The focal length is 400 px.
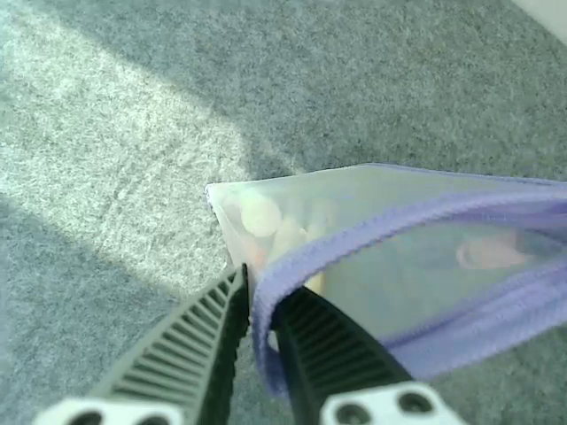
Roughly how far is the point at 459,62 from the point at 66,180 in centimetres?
33.8

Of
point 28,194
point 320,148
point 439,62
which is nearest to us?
point 28,194

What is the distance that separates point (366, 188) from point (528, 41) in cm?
24.5

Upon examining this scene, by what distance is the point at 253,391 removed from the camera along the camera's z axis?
291 mm

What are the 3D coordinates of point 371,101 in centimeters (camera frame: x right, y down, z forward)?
(7.5, -9.3, 33.6)

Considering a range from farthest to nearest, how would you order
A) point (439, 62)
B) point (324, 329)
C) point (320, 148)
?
point (439, 62), point (320, 148), point (324, 329)

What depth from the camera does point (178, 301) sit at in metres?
0.282

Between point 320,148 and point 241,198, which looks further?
point 320,148

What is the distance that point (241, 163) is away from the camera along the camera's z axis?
302 millimetres

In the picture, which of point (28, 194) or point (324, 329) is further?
point (28, 194)

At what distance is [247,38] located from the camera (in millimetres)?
310

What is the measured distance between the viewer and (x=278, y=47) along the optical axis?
31.7 cm

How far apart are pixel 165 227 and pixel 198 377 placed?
0.694 feet

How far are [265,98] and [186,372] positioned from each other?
25.7cm

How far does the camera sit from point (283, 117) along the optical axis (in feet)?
1.030

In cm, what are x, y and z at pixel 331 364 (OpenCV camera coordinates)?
(1.1, 3.4, 9.0)

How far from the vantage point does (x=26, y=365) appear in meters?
0.254

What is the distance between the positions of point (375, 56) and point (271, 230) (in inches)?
7.10

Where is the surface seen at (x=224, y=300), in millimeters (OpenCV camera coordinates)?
(-17, 25, 114)

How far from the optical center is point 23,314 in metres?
0.256

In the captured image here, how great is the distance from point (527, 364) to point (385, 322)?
164mm

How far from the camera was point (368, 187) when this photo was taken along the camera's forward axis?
0.988 ft
